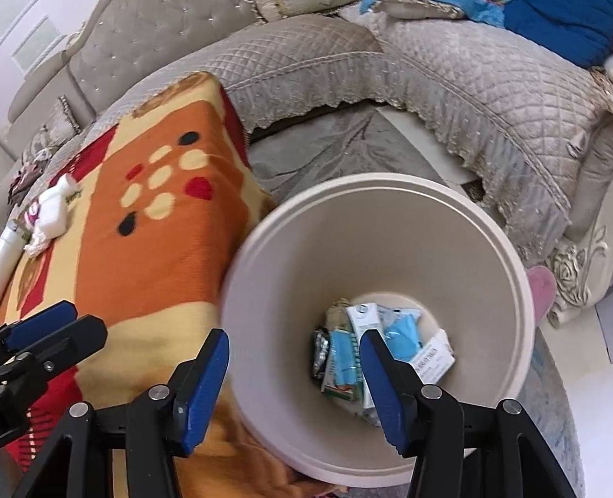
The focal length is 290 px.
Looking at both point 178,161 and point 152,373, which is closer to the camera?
point 152,373

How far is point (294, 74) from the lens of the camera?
878 millimetres

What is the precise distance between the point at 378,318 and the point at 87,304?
11.54 inches

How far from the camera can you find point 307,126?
106.1cm

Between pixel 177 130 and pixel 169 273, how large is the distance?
0.22 m

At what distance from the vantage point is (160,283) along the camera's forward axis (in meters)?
0.18

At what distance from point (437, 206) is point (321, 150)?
2.587 feet

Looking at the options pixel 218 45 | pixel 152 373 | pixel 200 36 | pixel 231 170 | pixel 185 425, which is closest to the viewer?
pixel 185 425

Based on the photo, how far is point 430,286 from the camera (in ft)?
1.19

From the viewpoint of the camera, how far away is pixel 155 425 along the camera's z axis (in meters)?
0.06

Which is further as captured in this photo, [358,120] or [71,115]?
[71,115]

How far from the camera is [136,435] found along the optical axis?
5.2cm

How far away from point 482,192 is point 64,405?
0.94 m

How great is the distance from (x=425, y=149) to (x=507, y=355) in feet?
2.68

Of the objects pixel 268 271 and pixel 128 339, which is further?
pixel 268 271

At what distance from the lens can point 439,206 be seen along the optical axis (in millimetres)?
242

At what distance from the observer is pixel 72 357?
0.09 meters

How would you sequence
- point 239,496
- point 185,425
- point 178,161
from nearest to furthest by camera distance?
point 185,425 < point 239,496 < point 178,161

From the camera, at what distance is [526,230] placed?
44.3cm

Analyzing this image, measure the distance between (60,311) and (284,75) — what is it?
0.99 metres

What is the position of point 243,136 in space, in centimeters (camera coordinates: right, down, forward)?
(-11.9, -21.9, 51.9)

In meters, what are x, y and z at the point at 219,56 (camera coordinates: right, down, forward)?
(-0.309, -0.719, 0.856)

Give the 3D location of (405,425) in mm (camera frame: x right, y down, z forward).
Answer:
(27, 46, 62)
